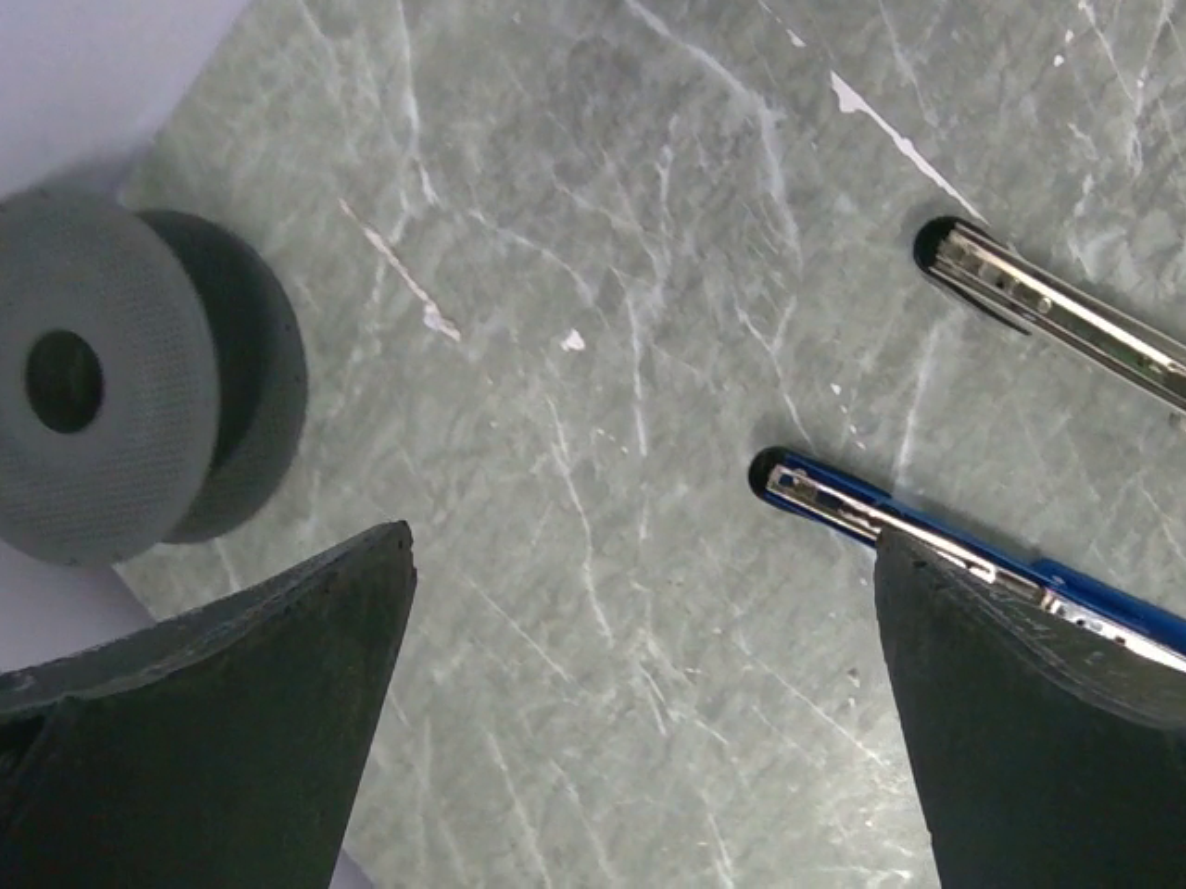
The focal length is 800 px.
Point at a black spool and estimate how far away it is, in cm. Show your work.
Location: (100, 380)
Edge pixels: (113, 202), (113, 562)
Span in pixels = 562 - 202 = 360 px
Actual span ≈ 18.6 cm
Depth = focal length · actual span / span in pixels = 800 · 18.6 / 360 = 41.3 cm
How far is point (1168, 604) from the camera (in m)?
0.36
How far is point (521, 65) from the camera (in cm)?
41.0
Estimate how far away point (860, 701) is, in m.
0.40
